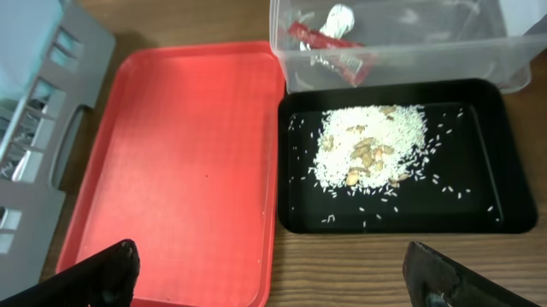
### Which is the far one, pixel x=453, y=207 or pixel x=97, y=89? Answer in JSON.
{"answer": "pixel x=97, y=89"}

### Identify whichever of pixel x=482, y=127 and pixel x=84, y=43 lies farther from the camera. Answer in JSON.
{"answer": "pixel x=84, y=43"}

### Depth of pixel x=127, y=188 from the viewer, in centimetres? No need to be exact. Answer in JSON.
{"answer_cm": 41}

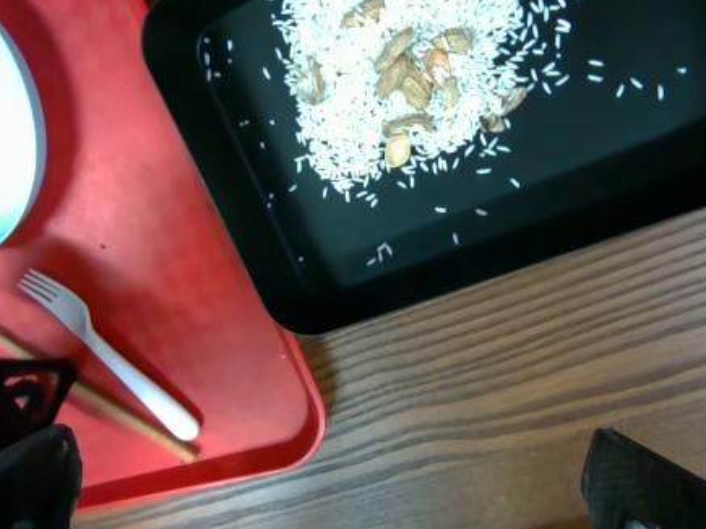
### Which is the far one, pixel x=383, y=326 or pixel x=474, y=55? Answer in JSON.
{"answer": "pixel x=383, y=326"}

### Identify whichever of pixel x=198, y=372 and pixel x=158, y=64 lies farther from the camera. Answer in JSON.
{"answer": "pixel x=198, y=372"}

### Depth of pixel x=507, y=85 from the viewer, in centimetres? No need to be exact. Answer in JSON.
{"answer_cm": 26}

